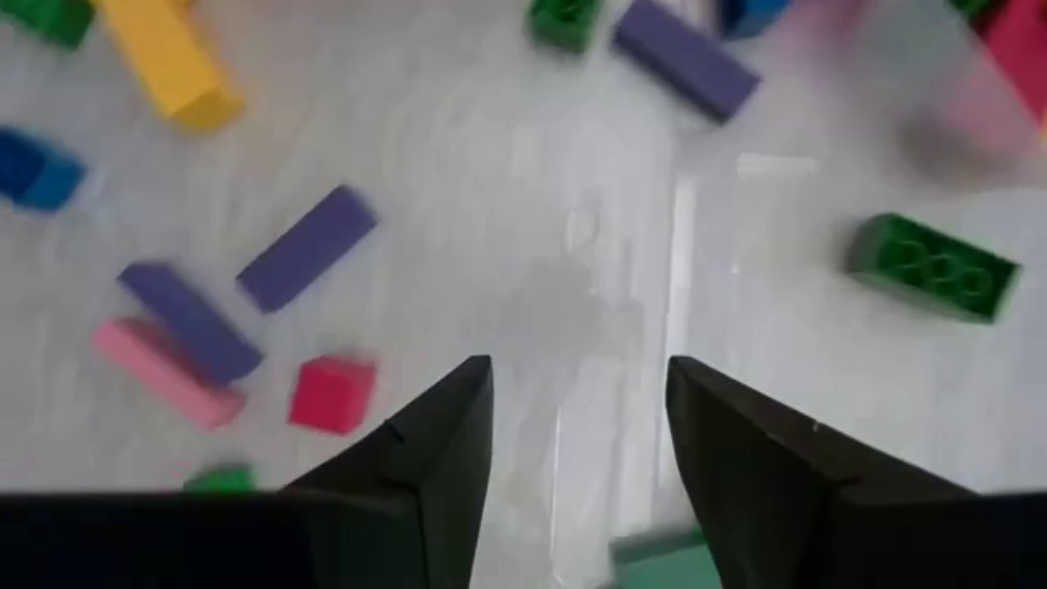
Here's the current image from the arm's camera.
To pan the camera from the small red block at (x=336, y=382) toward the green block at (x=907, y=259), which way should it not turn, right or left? left
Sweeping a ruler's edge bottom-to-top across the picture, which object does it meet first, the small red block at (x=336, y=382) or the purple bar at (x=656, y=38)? the small red block
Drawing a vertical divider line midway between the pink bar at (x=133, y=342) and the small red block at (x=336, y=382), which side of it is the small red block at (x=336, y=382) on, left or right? right
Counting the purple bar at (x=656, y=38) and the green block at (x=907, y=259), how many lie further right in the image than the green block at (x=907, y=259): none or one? none
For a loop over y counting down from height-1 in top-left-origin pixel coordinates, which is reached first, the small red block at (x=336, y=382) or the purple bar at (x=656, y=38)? the small red block
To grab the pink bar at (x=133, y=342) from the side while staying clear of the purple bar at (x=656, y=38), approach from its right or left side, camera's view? left
